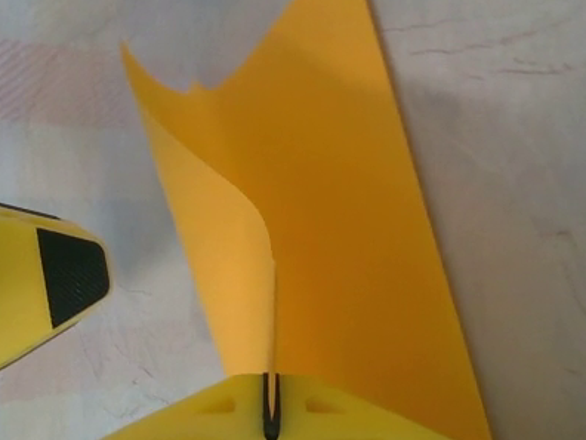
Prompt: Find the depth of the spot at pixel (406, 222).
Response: The estimated depth of the spot at pixel (406, 222) from the camera is 10.7 cm.

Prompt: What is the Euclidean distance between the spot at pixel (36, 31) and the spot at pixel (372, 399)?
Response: From the spot at pixel (36, 31) to the spot at pixel (372, 399) it is 29.9 cm.

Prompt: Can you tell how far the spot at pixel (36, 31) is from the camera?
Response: From the lens, the spot at pixel (36, 31) is about 32.0 cm away.

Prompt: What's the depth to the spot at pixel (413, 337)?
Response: The distance between the camera and the spot at pixel (413, 337) comes out to 10.6 cm.

